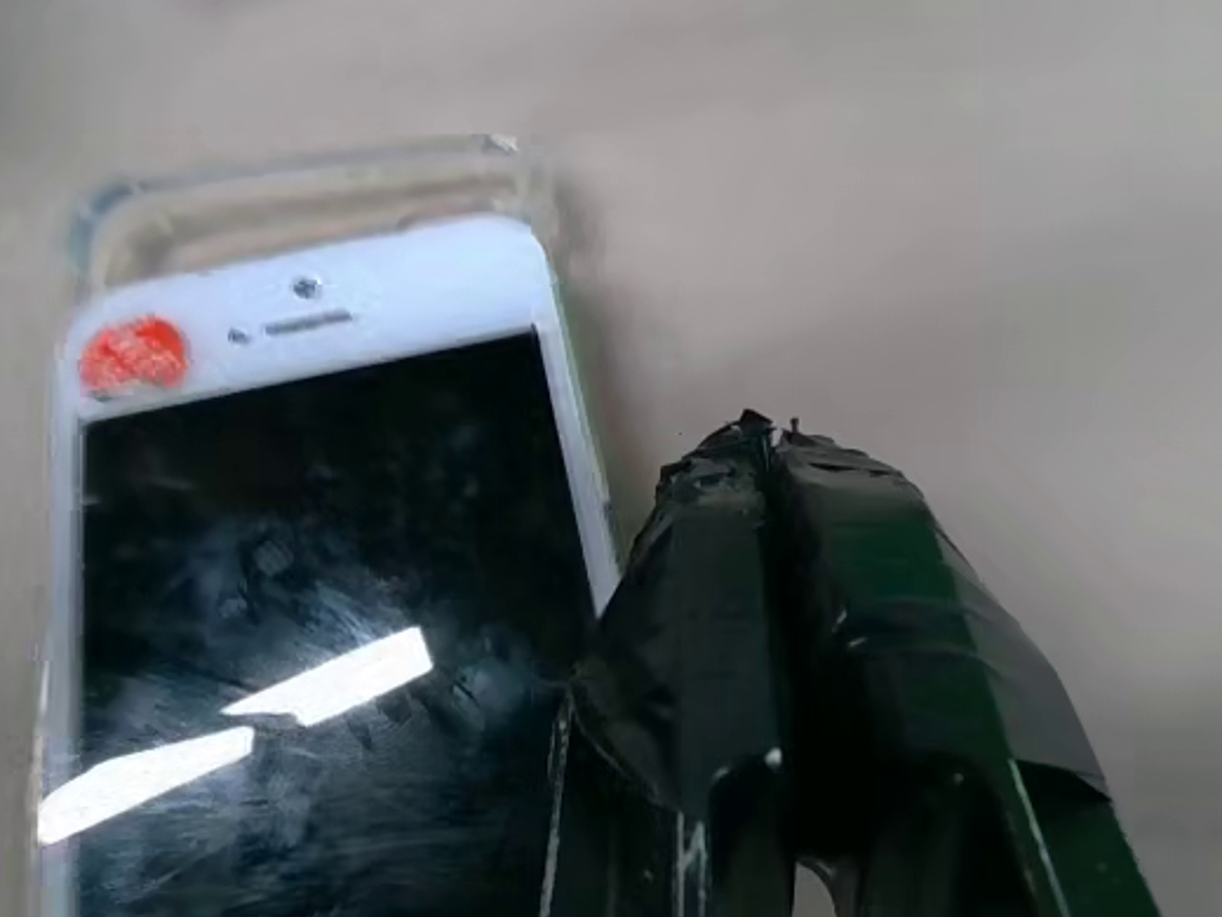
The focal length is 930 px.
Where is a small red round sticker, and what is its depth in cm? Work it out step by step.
Location: (142, 351)
Endpoints: (81, 360), (186, 349)
Span in pixels = sqrt((186 - 81)**2 + (360 - 349)**2) = 106 px
Physical span ~ 1.3 cm
Depth = focal length * physical span / span in pixels = 930 * 1.3 / 106 = 11.4 cm
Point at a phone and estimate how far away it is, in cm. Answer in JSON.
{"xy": [339, 572], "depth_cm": 10.4}
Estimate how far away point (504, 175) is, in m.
0.134
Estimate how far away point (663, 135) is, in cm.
13.8
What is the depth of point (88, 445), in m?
0.109
